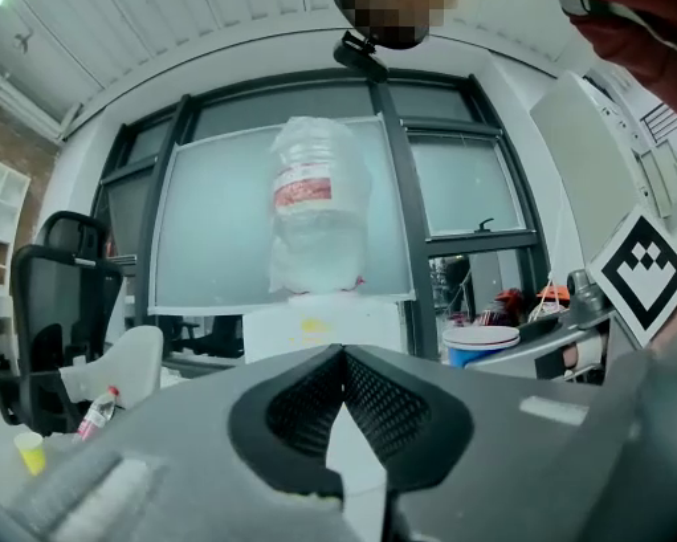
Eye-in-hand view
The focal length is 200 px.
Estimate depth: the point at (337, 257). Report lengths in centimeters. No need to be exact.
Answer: It's about 44 cm away.
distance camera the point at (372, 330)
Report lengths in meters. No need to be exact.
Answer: 0.36 m from the camera.
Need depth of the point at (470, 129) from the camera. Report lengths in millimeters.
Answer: Close to 1032 mm.
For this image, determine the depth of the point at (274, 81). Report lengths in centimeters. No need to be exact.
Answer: Its depth is about 115 cm.
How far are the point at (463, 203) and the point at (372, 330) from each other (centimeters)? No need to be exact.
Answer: About 114 cm apart.
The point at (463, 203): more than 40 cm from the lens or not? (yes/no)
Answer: Yes.
